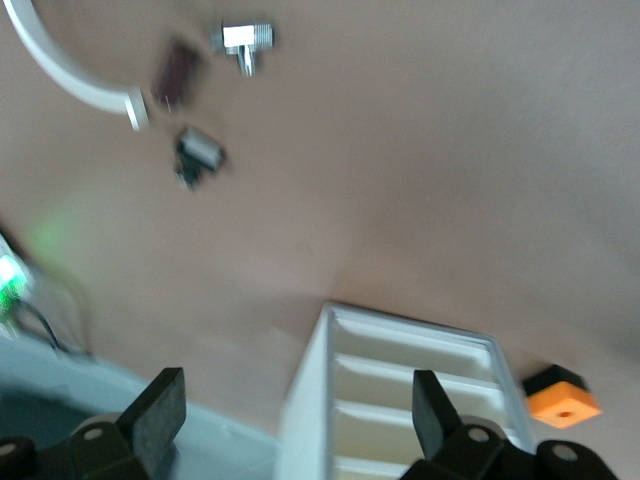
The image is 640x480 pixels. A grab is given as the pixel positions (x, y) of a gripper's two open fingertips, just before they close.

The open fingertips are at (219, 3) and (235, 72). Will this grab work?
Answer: Yes

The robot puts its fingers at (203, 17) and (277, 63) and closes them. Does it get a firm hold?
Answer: Yes

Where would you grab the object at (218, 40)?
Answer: [[213, 10], [271, 72]]

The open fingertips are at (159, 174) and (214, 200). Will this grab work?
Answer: No

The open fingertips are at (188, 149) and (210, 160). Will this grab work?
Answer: No

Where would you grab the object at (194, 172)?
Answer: [[169, 145], [225, 175]]

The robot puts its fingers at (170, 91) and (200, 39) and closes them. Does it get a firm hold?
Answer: No

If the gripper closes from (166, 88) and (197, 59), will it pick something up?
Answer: No

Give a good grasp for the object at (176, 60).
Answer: [[158, 58], [203, 89]]

